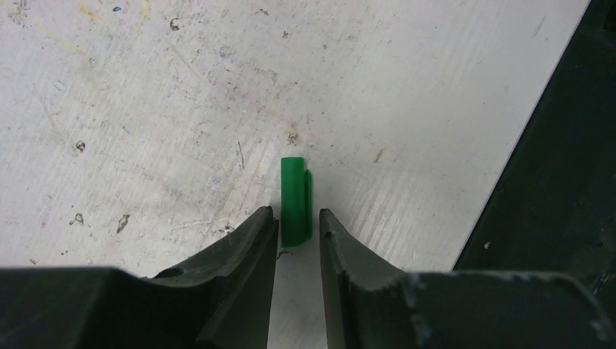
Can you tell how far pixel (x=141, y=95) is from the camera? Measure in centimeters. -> Roughly 15.6 centimeters from the viewpoint.
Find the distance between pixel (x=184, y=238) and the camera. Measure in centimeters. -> Roughly 15.6 centimeters from the viewpoint.
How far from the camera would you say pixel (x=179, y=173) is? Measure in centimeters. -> It's roughly 15.6 centimeters from the lens.
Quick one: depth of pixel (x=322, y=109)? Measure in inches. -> Approximately 6.0 inches.
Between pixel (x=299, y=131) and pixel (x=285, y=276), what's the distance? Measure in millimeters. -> Around 72 millimeters.
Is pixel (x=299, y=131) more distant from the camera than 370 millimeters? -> No.
